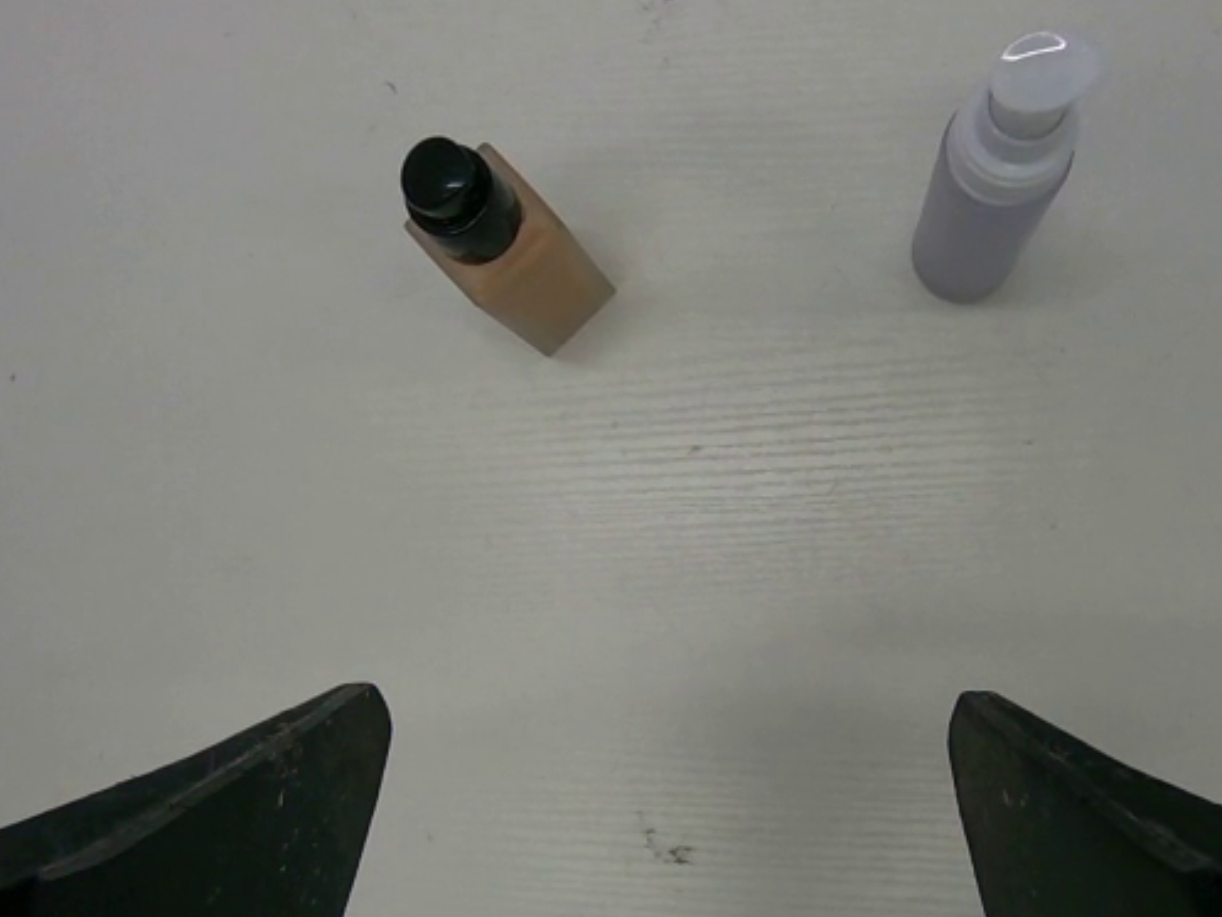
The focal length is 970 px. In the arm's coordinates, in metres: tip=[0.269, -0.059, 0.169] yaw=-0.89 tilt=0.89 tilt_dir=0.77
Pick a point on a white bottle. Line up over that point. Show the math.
White bottle: pixel (1001, 170)
Where the gripper would land: (736, 655)
Gap right in the picture ~ 0.063 m
Gap up in the picture ~ 0.111 m
Picture right, in the arm's axes = (cos(yaw), sin(yaw)) = (cos(-0.89), sin(-0.89)) = (0.629, -0.777)
Picture up, in the arm's axes = (-sin(yaw), cos(yaw)) = (0.777, 0.629)
Move = gap right * picture right + gap up * picture up = 0.063 * (0.629, -0.777) + 0.111 * (0.777, 0.629) = (0.126, 0.021) m
Goal = tip + move = (0.269, -0.059) + (0.126, 0.021) = (0.395, -0.038) m
Distance to move = sqrt(0.126**2 + 0.021**2) = 0.128 m
Already lined up (within 0.02 m)? 0.128 >= 0.02, so no
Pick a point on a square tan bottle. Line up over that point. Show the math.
Square tan bottle: pixel (524, 259)
Where the gripper would land: (736, 655)
Gap right in the picture ~ -0.049 m
Gap up in the picture ~ 0.101 m
Picture right, in the arm's axes = (cos(yaw), sin(yaw)) = (cos(-0.89), sin(-0.89)) = (0.629, -0.777)
Picture up, in the arm's axes = (-sin(yaw), cos(yaw)) = (0.777, 0.629)
Move = gap right * picture right + gap up * picture up = -0.049 * (0.629, -0.777) + 0.101 * (0.777, 0.629) = (0.048, 0.102) m
Goal = tip + move = (0.269, -0.059) + (0.048, 0.102) = (0.317, 0.043) m
Distance to move = sqrt(0.048**2 + 0.102**2) = 0.113 m
Already lined up (within 0.02 m)? 0.113 >= 0.02, so no
